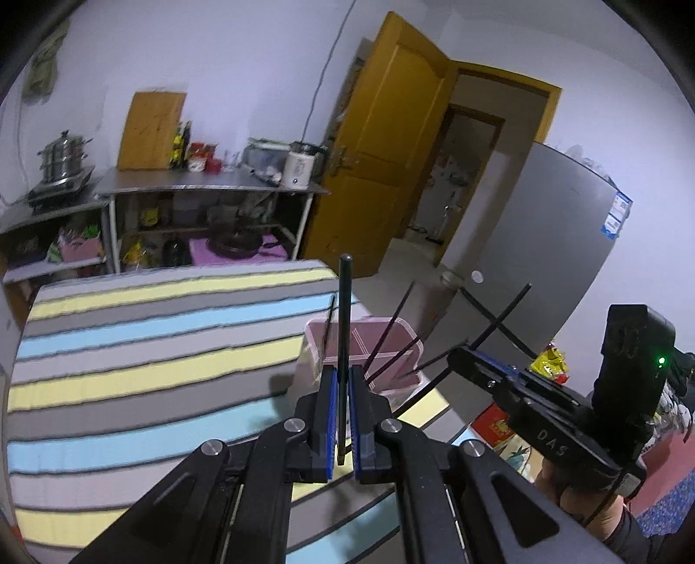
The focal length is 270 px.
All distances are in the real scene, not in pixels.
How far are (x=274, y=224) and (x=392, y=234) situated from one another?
1.013m

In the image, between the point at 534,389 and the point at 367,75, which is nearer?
the point at 534,389

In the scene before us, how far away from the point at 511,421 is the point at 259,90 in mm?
1742

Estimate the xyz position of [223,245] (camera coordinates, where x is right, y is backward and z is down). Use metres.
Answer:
(-0.630, -1.266, -0.301)

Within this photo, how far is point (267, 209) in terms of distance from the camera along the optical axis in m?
1.555

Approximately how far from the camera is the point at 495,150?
220.1 cm

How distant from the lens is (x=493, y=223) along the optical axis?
8.085 ft

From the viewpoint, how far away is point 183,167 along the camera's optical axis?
1117 mm

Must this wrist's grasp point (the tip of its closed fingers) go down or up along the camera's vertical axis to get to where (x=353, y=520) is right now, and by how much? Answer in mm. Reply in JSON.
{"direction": "down", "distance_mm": 233}

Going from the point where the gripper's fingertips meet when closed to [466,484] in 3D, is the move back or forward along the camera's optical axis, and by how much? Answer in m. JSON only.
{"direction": "back", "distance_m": 0.077}

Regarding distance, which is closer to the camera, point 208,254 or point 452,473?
point 452,473

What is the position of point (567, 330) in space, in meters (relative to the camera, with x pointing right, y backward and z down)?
(1.263, -1.109, 0.153)

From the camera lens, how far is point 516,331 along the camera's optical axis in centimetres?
95.8

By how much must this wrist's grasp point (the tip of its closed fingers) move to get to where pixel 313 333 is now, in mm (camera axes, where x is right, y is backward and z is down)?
(-36, -177, 1)

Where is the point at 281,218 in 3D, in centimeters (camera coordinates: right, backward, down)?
(-41.0, -164.6, -55.6)

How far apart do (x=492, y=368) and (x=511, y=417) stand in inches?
1.73

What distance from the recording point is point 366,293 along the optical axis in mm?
2101

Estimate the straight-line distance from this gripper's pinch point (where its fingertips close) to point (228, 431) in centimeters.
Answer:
26.1

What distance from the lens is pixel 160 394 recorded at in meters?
0.294

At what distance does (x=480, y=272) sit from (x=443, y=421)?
2.796ft

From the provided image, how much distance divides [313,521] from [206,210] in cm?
155.9

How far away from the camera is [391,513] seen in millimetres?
265

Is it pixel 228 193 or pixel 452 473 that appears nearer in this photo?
pixel 452 473

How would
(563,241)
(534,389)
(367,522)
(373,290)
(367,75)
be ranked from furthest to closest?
(373,290), (367,75), (563,241), (367,522), (534,389)

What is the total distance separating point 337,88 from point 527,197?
1.383 meters

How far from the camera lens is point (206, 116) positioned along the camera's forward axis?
41.45 inches

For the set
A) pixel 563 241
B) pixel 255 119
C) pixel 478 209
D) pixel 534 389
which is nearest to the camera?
pixel 534 389
